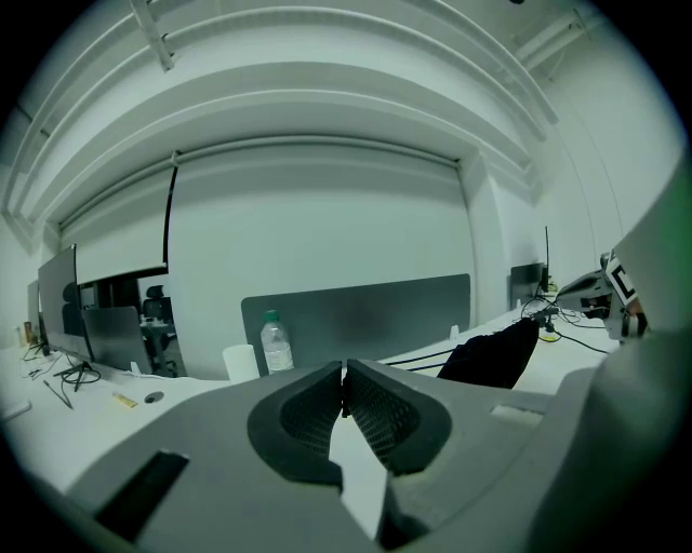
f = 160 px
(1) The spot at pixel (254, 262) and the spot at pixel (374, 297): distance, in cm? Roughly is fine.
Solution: Approximately 52 cm
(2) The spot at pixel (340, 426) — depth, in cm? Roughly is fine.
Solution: Approximately 26 cm
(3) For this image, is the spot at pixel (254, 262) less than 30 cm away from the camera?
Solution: No
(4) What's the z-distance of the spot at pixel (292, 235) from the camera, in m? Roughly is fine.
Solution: Approximately 0.68 m
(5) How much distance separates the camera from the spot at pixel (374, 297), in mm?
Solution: Approximately 473 mm
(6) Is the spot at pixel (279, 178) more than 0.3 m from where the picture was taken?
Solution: Yes
